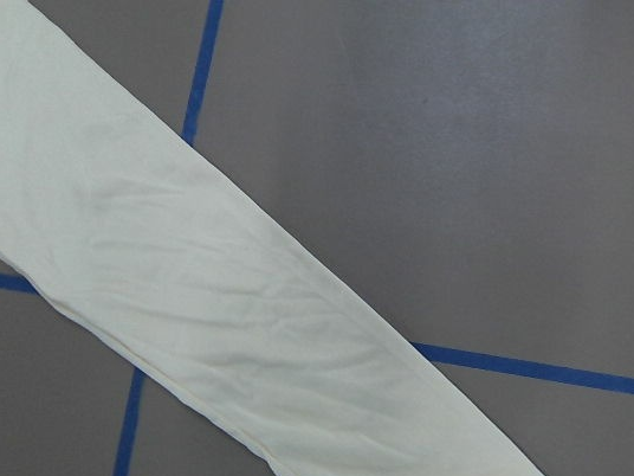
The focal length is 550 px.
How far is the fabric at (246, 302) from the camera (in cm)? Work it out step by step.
Actual size ≈ 12.8 cm
Edge pixels: (170, 390), (298, 244)
Size in pixels = √((298 − 170)² + (390 − 244)²) = 194 px
Distance from the camera = focal length × actual size / size in pixels = 550 × 12.8 / 194 = 36.3 cm
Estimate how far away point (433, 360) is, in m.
0.354
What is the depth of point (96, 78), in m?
0.382
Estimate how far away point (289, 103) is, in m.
0.374
